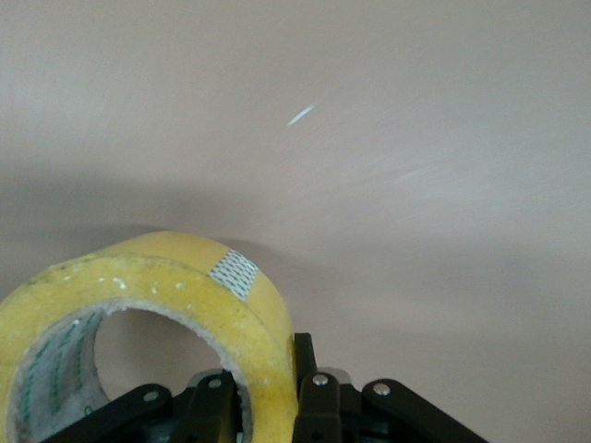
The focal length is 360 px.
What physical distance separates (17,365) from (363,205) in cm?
16.3

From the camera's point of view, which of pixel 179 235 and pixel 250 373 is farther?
pixel 179 235

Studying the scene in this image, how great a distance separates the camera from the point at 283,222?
0.639 ft

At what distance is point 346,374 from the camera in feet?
0.617

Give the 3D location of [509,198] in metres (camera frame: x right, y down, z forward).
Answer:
(0.123, -0.014, 0.206)

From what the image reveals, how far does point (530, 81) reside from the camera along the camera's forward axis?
200 mm

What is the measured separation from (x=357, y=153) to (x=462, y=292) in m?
0.102

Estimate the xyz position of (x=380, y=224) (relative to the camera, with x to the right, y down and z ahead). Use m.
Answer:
(0.046, 0.001, 0.200)

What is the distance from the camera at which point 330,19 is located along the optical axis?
7.33 inches

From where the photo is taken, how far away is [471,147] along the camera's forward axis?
0.201m

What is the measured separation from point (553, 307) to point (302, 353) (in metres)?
0.172

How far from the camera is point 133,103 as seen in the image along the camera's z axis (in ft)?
0.595

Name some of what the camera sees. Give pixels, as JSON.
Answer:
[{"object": "tape", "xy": [157, 319]}]

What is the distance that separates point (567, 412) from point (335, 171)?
21.2 cm

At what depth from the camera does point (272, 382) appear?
120mm

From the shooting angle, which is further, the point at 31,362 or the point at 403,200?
the point at 403,200

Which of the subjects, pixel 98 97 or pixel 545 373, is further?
pixel 545 373

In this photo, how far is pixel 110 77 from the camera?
17.9 centimetres
